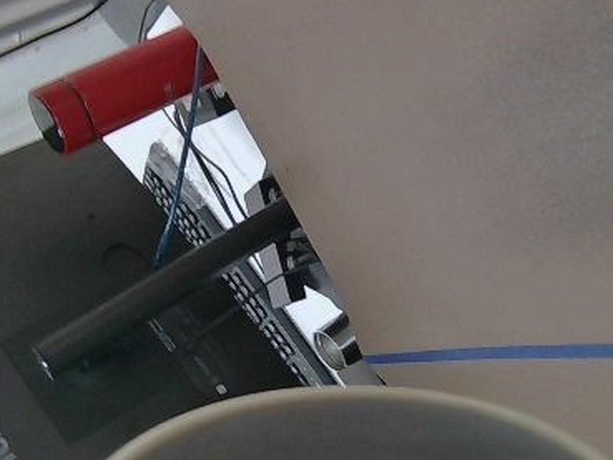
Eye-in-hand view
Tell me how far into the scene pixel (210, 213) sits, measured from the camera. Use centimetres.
103.1 cm
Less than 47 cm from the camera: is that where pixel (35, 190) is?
no
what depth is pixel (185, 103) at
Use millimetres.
883 mm
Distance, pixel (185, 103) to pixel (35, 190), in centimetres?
19.5 cm
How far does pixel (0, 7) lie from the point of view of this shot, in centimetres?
56.2 cm
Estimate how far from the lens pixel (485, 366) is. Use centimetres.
55.5 cm
